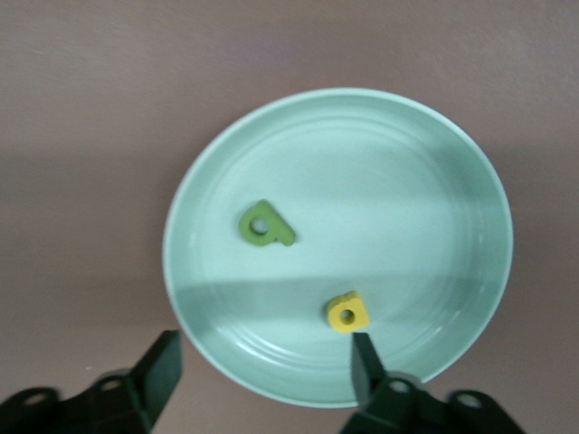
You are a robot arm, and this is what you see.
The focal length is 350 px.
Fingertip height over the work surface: 7 centimeters
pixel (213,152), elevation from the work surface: 3 centimeters
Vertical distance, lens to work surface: 21 centimeters
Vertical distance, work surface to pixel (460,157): 2 centimeters
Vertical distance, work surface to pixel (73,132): 0 centimeters
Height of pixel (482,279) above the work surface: 2 centimeters
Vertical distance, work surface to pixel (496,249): 2 centimeters
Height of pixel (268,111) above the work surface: 3 centimeters
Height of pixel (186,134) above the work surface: 0 centimeters
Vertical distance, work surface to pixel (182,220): 2 centimeters
